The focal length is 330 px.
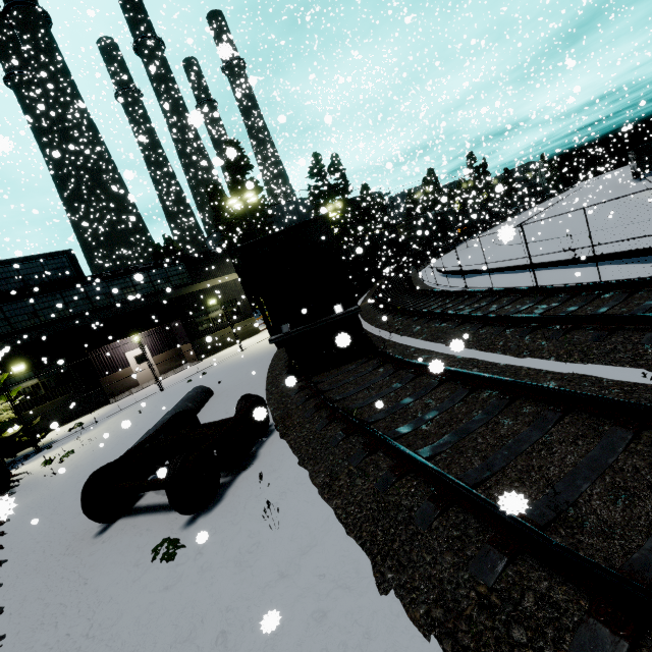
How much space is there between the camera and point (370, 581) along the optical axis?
3.09 m

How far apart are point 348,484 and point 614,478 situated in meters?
2.87

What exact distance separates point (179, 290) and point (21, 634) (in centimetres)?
2234

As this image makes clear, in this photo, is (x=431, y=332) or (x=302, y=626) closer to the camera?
(x=302, y=626)

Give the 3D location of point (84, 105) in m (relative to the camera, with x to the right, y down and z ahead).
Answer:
(-7.61, -6.93, 10.25)

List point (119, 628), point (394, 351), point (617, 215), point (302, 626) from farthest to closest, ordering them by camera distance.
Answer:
1. point (617, 215)
2. point (394, 351)
3. point (119, 628)
4. point (302, 626)

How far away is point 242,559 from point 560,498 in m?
3.52

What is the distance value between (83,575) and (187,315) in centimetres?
2109

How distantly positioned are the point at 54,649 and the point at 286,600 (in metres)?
2.75

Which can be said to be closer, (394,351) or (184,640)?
(184,640)

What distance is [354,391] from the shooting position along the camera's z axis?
24.4 ft

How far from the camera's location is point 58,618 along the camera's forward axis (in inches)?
157

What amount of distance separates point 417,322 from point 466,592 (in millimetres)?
9406

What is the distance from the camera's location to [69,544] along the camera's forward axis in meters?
5.70

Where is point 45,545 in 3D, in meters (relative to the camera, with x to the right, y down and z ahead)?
(-5.08, 3.97, 5.90)

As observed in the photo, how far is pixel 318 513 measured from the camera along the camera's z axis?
4203 millimetres

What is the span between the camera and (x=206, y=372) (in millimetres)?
17828

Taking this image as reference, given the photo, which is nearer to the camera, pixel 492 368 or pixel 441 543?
pixel 441 543

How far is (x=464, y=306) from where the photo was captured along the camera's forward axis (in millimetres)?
11258

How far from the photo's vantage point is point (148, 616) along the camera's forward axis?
11.8ft

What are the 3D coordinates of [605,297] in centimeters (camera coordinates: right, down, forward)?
(639, -64, 745)

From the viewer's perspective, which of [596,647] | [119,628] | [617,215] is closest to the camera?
[596,647]

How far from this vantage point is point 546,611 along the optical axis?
2.28m
